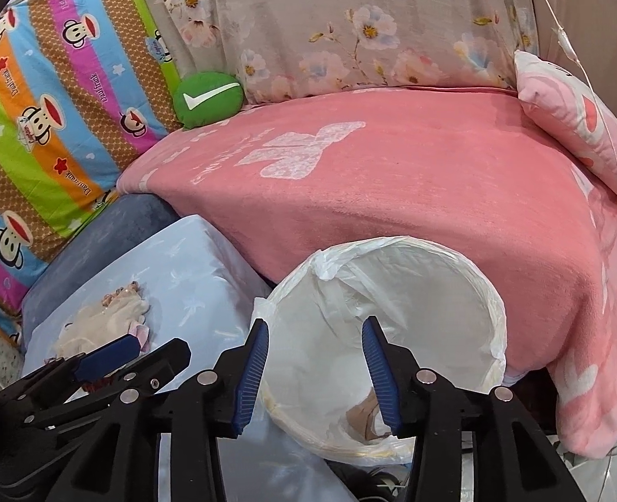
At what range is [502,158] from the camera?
338 millimetres

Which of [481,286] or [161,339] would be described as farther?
[161,339]

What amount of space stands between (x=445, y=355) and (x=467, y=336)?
0.285ft

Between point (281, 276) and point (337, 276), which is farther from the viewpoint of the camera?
point (281, 276)

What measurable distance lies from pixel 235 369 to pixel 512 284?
0.323 metres

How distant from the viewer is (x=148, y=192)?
79.8 centimetres

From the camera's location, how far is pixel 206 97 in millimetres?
1065

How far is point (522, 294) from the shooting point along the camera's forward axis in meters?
0.252

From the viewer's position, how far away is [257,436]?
0.194 m

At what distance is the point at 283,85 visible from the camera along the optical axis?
101.4cm

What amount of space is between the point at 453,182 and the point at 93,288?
719 millimetres

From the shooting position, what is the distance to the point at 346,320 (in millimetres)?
382

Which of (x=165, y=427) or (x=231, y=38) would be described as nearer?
(x=165, y=427)

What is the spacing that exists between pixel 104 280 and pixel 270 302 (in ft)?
1.456

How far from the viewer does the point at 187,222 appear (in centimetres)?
53.7

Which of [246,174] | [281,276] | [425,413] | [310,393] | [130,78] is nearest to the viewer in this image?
[425,413]

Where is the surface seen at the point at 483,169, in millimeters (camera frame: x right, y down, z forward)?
(264, -127, 332)

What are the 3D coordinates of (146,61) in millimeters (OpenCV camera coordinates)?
(-755, -886, 848)

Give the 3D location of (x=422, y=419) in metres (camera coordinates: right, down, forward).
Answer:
(0.033, 0.049, 0.062)

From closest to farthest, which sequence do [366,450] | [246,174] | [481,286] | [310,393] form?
[366,450] → [481,286] → [310,393] → [246,174]

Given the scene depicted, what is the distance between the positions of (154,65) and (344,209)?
125.8cm

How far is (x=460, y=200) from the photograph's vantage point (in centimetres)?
29.9

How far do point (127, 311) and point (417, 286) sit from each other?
0.396 m
